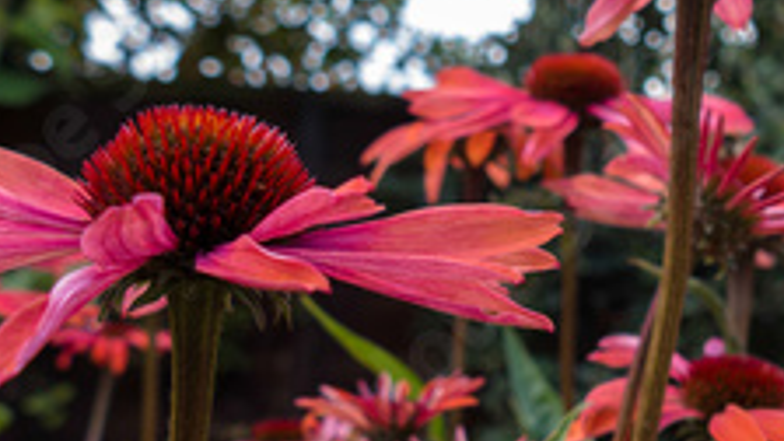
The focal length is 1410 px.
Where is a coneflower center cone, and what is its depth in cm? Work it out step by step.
Location: (197, 173)
Endpoints: (85, 166), (313, 180)
Apparent size = sqrt((313 - 85)^2 + (180 - 166)^2) = 228 px
True size ≈ 3.4 cm
Distance = focal length * true size / apparent size = 1410 * 3.4 / 228 = 21.0 cm
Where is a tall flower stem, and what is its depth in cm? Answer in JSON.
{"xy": [663, 337], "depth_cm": 20.7}
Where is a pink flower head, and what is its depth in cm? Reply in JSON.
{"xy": [152, 225], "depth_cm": 17.9}
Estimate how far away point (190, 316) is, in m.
0.191
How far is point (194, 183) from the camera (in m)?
0.205
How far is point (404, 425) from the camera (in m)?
0.339
